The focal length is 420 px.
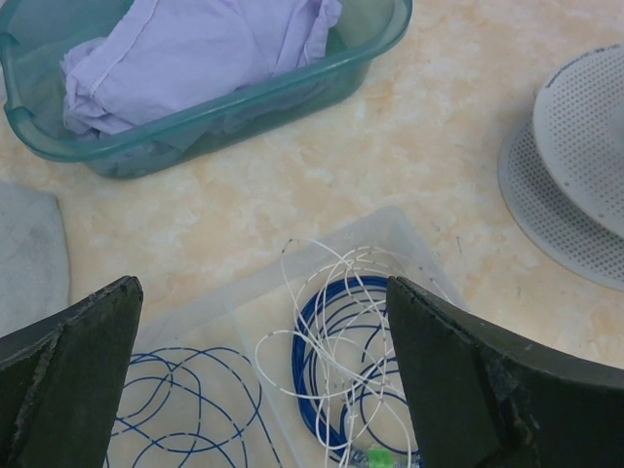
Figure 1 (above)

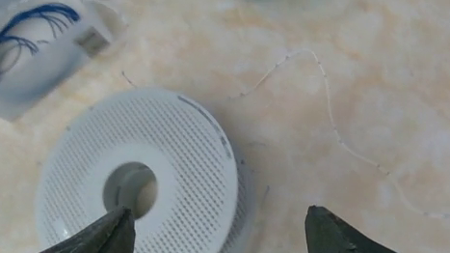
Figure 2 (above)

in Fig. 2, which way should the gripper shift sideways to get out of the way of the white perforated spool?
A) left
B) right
B
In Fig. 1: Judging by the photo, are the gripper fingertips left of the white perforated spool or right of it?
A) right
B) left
B
